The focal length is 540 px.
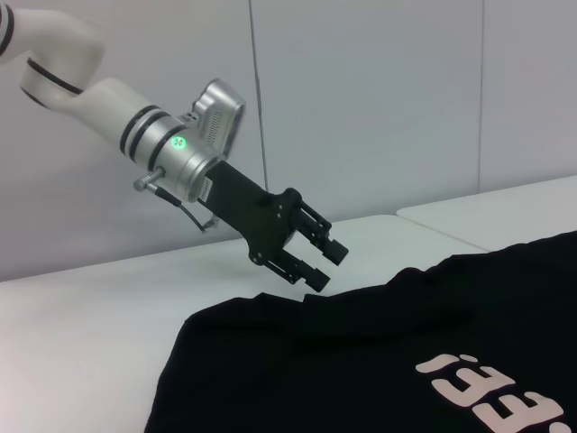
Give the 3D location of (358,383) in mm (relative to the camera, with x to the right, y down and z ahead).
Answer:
(48, 124, 410)

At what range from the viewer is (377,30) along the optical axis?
0.816m

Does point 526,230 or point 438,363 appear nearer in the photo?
point 438,363

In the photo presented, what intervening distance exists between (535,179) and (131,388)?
812 mm

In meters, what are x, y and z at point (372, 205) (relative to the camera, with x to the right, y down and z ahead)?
(0.128, -0.021, 0.890)

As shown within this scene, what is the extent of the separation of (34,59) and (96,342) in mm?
269

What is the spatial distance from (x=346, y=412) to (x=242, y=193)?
22.5cm

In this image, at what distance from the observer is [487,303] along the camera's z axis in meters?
0.524

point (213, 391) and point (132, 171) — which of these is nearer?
point (213, 391)

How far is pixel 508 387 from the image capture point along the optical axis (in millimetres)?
393

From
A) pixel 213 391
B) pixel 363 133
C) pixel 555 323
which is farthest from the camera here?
pixel 363 133

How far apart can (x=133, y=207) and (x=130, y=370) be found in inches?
13.37

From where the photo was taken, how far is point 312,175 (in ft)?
2.755

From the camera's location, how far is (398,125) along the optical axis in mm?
869

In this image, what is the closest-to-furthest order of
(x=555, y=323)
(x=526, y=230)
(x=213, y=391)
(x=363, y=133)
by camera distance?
(x=213, y=391), (x=555, y=323), (x=526, y=230), (x=363, y=133)

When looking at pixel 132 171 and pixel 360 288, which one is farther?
pixel 132 171

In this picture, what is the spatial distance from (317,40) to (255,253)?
0.402 meters

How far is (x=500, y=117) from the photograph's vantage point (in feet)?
3.055

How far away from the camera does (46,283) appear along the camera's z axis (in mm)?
680

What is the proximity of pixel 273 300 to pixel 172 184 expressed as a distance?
149 millimetres

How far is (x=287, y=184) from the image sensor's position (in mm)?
830

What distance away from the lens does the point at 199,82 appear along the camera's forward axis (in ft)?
2.453

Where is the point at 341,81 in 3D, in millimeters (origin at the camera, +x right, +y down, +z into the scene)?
(70, -204, 817)
